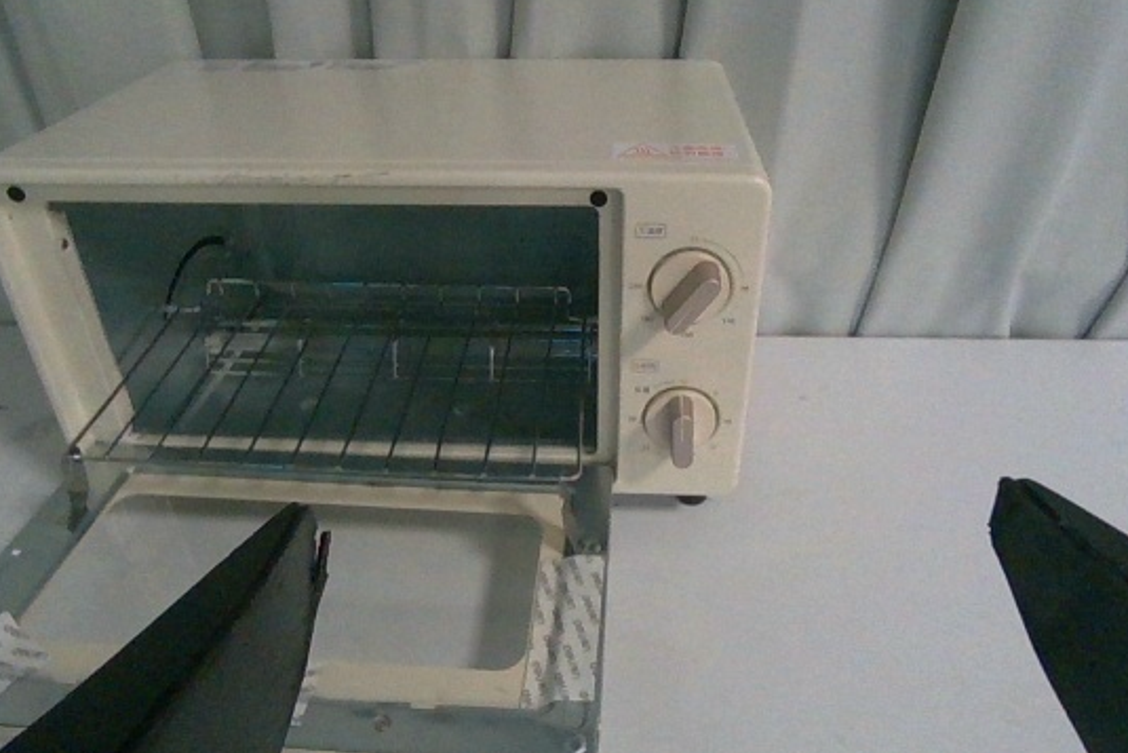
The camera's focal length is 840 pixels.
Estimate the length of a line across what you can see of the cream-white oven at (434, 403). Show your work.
Physical size ≈ 35.7 cm
Edge pixels: (35, 362), (742, 435)
Size in the image = √((742 - 35)² + (435 - 362)²) = 711 px
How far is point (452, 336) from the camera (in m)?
0.547
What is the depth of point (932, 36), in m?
0.509
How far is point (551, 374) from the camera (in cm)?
50.9
